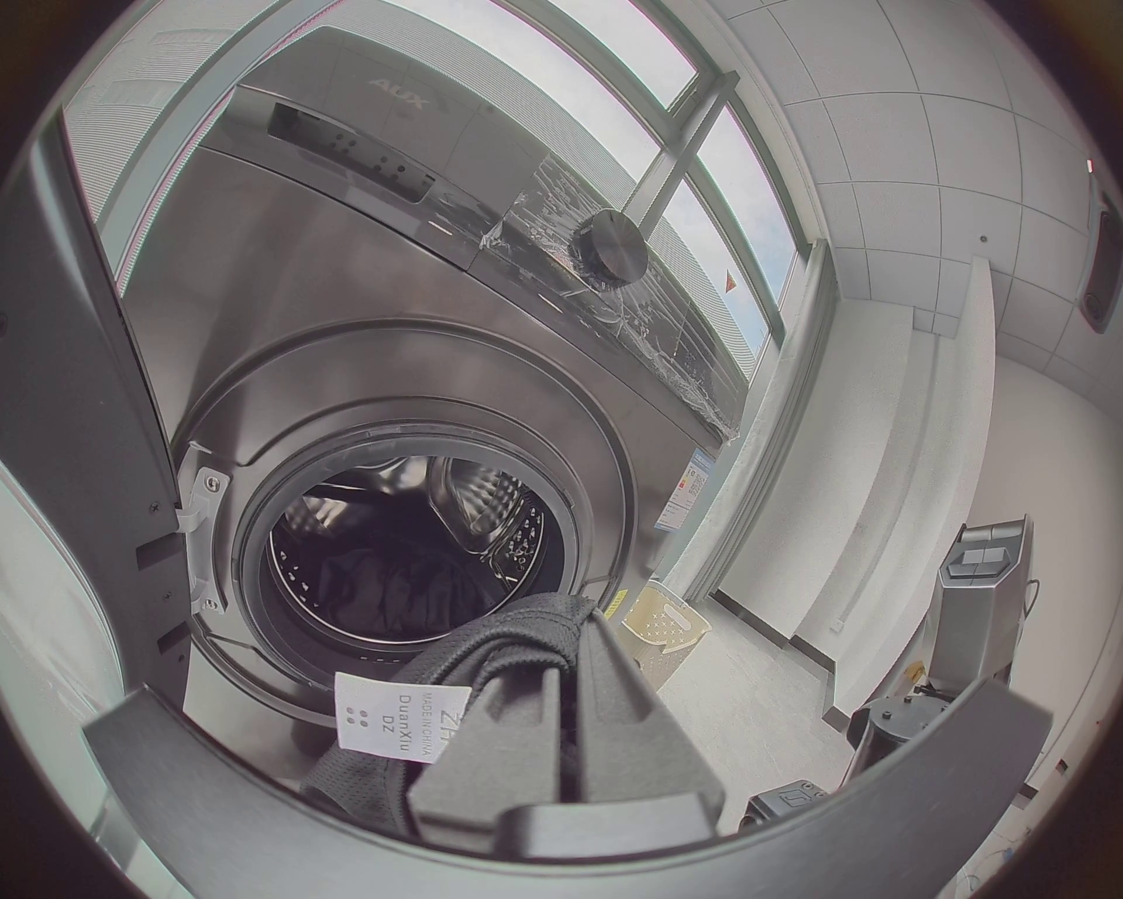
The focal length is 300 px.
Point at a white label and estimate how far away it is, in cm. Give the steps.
Pixel: (699, 469)
Edge pixels: (666, 530), (706, 455)
Apparent size = √((706 − 666)² + (530 − 455)²) = 85 px
Actual size ≈ 11.0 cm
Distance = focal length × actual size ÷ apparent size = 300 × 11.0 ÷ 85 = 38.8 cm
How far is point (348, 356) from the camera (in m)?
0.157
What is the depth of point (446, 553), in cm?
41.8
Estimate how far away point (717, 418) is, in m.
0.339
